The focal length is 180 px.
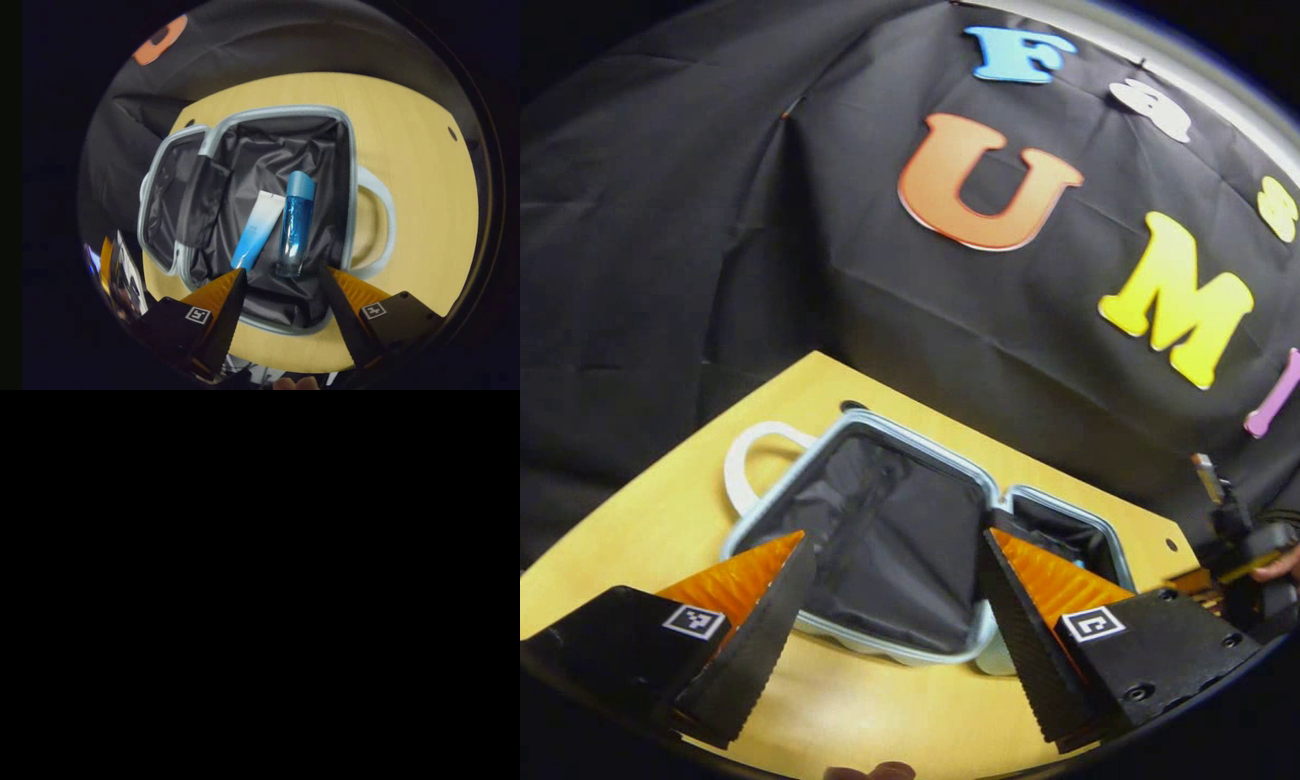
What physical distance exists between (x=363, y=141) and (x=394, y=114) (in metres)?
0.12

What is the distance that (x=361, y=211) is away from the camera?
0.22 m

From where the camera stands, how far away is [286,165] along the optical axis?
258 millimetres

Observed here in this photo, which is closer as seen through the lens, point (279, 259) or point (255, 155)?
point (279, 259)

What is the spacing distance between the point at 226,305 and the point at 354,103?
405 mm

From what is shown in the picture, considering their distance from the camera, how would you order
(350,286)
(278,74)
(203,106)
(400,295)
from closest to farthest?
(400,295), (350,286), (278,74), (203,106)

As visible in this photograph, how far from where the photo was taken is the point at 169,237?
1.036ft

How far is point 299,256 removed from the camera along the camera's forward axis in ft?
0.65

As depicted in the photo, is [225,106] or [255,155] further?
[225,106]

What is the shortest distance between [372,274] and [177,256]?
0.880 ft

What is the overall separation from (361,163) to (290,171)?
0.380ft

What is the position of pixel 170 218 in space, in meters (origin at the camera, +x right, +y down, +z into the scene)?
(-0.192, 0.055, 0.327)

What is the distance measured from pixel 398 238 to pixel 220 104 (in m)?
0.54

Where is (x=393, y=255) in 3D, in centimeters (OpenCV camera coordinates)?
(19.0, 10.1, 17.6)

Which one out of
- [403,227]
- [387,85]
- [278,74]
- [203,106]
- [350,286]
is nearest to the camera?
[350,286]

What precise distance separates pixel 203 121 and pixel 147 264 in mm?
494

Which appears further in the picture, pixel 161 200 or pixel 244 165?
pixel 161 200

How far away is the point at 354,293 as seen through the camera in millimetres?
83

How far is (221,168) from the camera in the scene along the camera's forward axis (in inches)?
10.64

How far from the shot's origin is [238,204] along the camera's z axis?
0.27m

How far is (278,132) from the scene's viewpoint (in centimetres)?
26.2

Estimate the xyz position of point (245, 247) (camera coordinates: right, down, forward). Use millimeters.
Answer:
(-23, 84, 234)

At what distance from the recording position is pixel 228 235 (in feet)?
0.84
